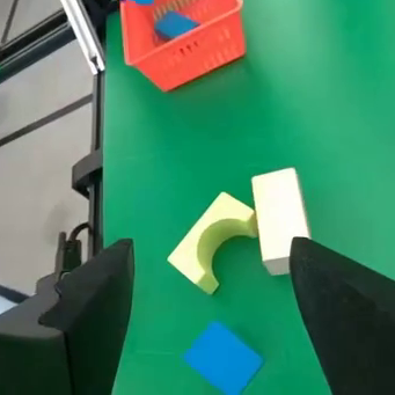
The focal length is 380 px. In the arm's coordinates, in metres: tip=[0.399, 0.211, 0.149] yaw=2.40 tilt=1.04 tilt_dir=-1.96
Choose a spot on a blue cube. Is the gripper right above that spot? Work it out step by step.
Blue cube: pixel (224, 357)
Going straight down, the gripper lands at: (320, 339)
Gap right in the picture ~ -0.051 m
Gap up in the picture ~ -0.008 m
Picture right, in the arm's axes = (cos(yaw), sin(yaw)) = (cos(2.40), sin(2.40)) = (-0.737, 0.675)
Picture up, in the arm's axes = (-sin(yaw), cos(yaw)) = (-0.675, -0.737)
Move = gap right * picture right + gap up * picture up = -0.051 * (-0.737, 0.675) + (-0.008) * (-0.675, -0.737) = (0.043, -0.029) m
Goal = tip + move = (0.399, 0.211) + (0.043, -0.029) = (0.442, 0.182) m
Length of the move = sqrt(0.043**2 + (-0.029)**2) = 0.052 m
Lined up (within 0.02 m)? 0.052 >= 0.02, so no
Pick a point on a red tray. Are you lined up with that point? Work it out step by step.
Red tray: pixel (184, 36)
Going straight down, the gripper lands at: (320, 339)
Gap right in the picture ~ -0.048 m
Gap up in the picture ~ 0.236 m
Picture right, in the arm's axes = (cos(yaw), sin(yaw)) = (cos(2.40), sin(2.40)) = (-0.737, 0.675)
Picture up, in the arm's axes = (-sin(yaw), cos(yaw)) = (-0.675, -0.737)
Move = gap right * picture right + gap up * picture up = -0.048 * (-0.737, 0.675) + 0.236 * (-0.675, -0.737) = (-0.124, -0.206) m
Goal = tip + move = (0.399, 0.211) + (-0.124, -0.206) = (0.275, 0.005) m
Length of the move = sqrt((-0.124)**2 + (-0.206)**2) = 0.240 m
Lined up (within 0.02 m)? 0.240 >= 0.02, so no
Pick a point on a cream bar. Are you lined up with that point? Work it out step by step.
Cream bar: pixel (277, 219)
Going straight down, the gripper lands at: (320, 339)
Gap right in the picture ~ -0.004 m
Gap up in the picture ~ 0.062 m
Picture right, in the arm's axes = (cos(yaw), sin(yaw)) = (cos(2.40), sin(2.40)) = (-0.737, 0.675)
Picture up, in the arm's axes = (-sin(yaw), cos(yaw)) = (-0.675, -0.737)
Move = gap right * picture right + gap up * picture up = -0.004 * (-0.737, 0.675) + 0.062 * (-0.675, -0.737) = (-0.039, -0.048) m
Goal = tip + move = (0.399, 0.211) + (-0.039, -0.048) = (0.360, 0.163) m
Length of the move = sqrt((-0.039)**2 + (-0.048)**2) = 0.062 m
Lined up (within 0.02 m)? 0.062 >= 0.02, so no
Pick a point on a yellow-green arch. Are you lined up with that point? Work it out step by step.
Yellow-green arch: pixel (214, 243)
Going straight down, the gripper lands at: (320, 339)
Gap right in the picture ~ -0.054 m
Gap up in the picture ~ 0.065 m
Picture right, in the arm's axes = (cos(yaw), sin(yaw)) = (cos(2.40), sin(2.40)) = (-0.737, 0.675)
Picture up, in the arm's axes = (-sin(yaw), cos(yaw)) = (-0.675, -0.737)
Move = gap right * picture right + gap up * picture up = -0.054 * (-0.737, 0.675) + 0.065 * (-0.675, -0.737) = (-0.004, -0.084) m
Goal = tip + move = (0.399, 0.211) + (-0.004, -0.084) = (0.395, 0.127) m
Length of the move = sqrt((-0.004)**2 + (-0.084)**2) = 0.084 m
Lined up (within 0.02 m)? 0.084 >= 0.02, so no
